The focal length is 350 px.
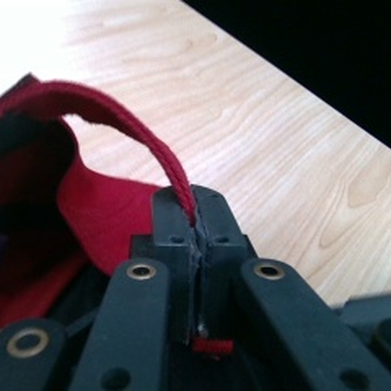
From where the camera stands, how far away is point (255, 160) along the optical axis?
0.947 ft

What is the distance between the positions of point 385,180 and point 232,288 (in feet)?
0.99

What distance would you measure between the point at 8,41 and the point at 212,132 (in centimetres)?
18.5

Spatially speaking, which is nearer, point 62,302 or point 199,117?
point 62,302

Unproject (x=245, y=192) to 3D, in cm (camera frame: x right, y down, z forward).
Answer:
(3.5, -0.2, 26.2)

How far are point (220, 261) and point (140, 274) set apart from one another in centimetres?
1.9

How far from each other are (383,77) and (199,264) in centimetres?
87.1

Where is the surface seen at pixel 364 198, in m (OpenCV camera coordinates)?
(0.136, 0.002, 0.308)

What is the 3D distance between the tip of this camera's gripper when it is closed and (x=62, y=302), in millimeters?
87

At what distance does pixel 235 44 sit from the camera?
0.40m

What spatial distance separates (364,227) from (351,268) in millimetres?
46

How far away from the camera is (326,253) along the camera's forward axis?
25.4 centimetres

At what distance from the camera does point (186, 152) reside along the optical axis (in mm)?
266

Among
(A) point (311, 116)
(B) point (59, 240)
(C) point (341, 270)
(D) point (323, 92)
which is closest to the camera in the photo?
(B) point (59, 240)

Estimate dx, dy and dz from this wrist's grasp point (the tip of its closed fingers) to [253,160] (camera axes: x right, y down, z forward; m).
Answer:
(0.050, -0.030, 0.176)

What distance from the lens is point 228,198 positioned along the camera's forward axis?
25.3cm

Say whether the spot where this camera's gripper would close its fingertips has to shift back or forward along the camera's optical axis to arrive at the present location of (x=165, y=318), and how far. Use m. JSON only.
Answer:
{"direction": "back", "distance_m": 0.053}

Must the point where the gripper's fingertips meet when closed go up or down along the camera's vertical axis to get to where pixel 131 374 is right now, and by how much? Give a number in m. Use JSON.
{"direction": "down", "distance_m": 0.022}

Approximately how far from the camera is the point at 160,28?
0.37 meters

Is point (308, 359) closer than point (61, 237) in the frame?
Yes

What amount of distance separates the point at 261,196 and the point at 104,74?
16.3 cm

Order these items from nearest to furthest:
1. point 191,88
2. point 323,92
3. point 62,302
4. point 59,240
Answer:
point 62,302
point 59,240
point 191,88
point 323,92

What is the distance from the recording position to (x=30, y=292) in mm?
157

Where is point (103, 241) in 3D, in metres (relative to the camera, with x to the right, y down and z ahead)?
(-0.034, 0.017, 0.128)

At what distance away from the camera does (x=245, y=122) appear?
0.32 metres

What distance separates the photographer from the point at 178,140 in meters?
0.27

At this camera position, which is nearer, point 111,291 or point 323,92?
point 111,291
